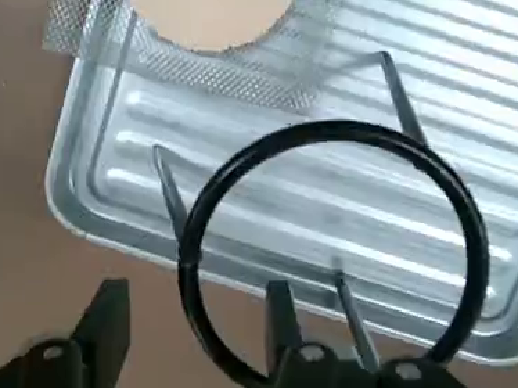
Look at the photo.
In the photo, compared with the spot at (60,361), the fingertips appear higher.
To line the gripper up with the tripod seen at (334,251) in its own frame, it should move 6.0 centimeters right and 2.3 centimeters down.
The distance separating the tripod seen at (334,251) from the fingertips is 12.8 centimeters.
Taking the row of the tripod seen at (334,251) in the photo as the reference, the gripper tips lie below it.
